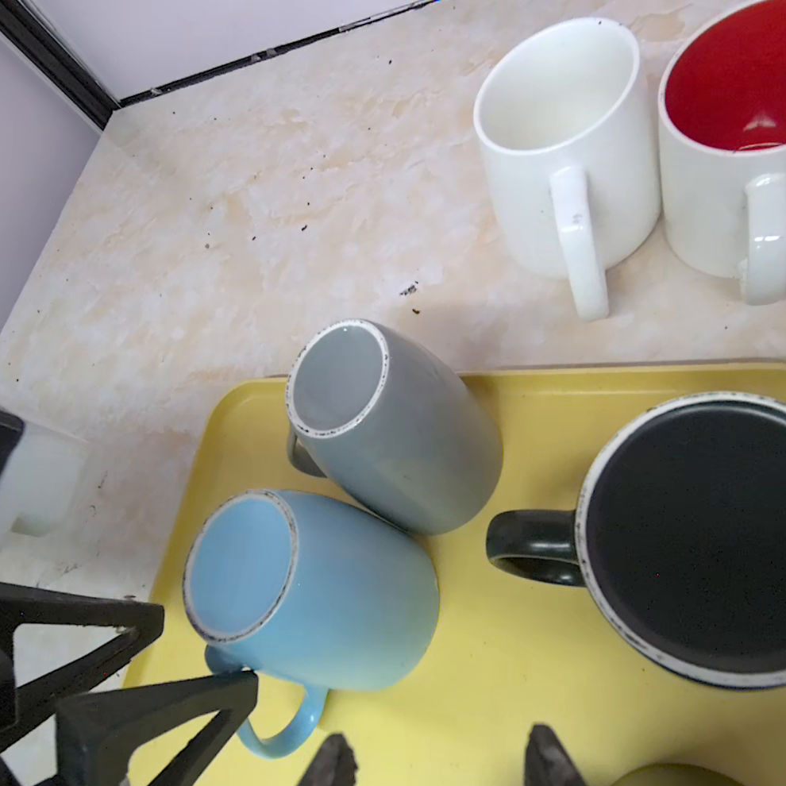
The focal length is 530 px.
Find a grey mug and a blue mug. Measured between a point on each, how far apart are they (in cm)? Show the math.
Grey mug: pixel (395, 431), depth: about 22.2 cm
Blue mug: pixel (310, 597), depth: about 20.6 cm
Gap across the image: about 6.8 cm
Depth gap = 22.2 - 20.6 = 1.6 cm
Total distance = sqrt(gap across the image^2 + depth gap^2) = sqrt(6.8^2 + 1.6^2) = 7.0 cm
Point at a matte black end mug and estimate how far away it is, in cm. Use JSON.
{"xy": [723, 541], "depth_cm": 15.3}
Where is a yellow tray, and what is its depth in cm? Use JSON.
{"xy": [528, 660], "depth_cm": 25.4}
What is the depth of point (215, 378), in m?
0.43
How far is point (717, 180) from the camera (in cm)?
23.1
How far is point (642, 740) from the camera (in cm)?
22.4
